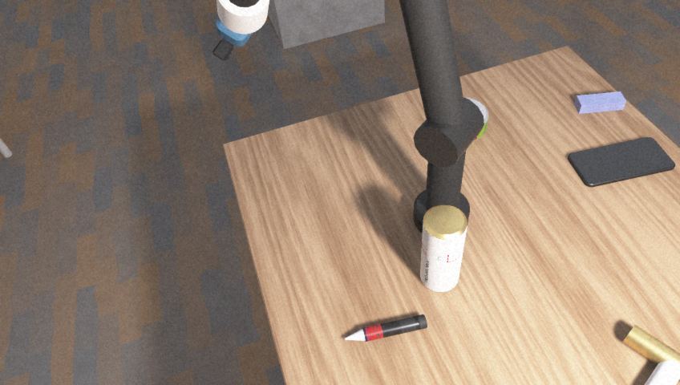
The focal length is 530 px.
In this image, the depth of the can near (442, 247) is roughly 63.9 centimeters.
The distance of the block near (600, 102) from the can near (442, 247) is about 48.0 centimeters.
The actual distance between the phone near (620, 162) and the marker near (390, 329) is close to 46.8 centimeters.
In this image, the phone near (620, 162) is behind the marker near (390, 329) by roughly 15.7 centimeters.
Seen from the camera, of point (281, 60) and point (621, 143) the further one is point (281, 60).
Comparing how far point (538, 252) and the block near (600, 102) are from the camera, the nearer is point (538, 252).
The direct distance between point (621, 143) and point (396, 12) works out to 159.1 centimeters.
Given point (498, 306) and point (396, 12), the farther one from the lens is point (396, 12).
